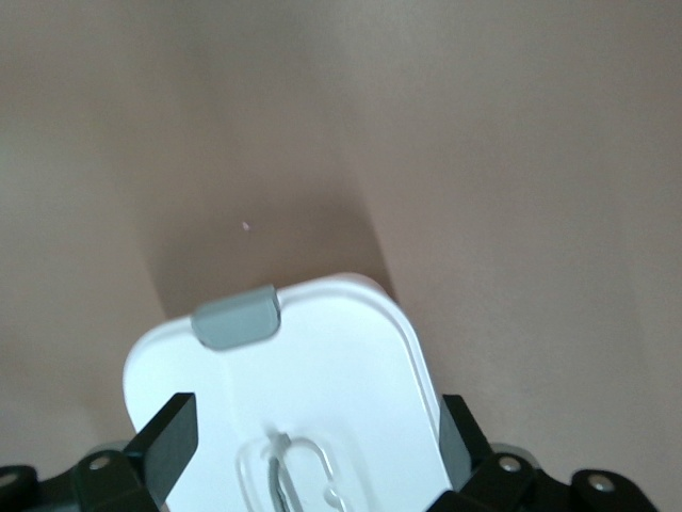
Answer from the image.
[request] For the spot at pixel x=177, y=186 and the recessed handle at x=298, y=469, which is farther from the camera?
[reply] the spot at pixel x=177, y=186
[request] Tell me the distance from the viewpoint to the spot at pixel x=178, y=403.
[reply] approximately 13.9 centimetres
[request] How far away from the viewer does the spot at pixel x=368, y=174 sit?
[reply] approximately 41.5 centimetres
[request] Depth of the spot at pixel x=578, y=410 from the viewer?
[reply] approximately 44.0 centimetres
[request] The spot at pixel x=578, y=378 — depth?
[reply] approximately 43.3 centimetres
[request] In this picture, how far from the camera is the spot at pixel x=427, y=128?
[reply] approximately 40.0 centimetres
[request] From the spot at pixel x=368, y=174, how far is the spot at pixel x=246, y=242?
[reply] approximately 14.8 centimetres
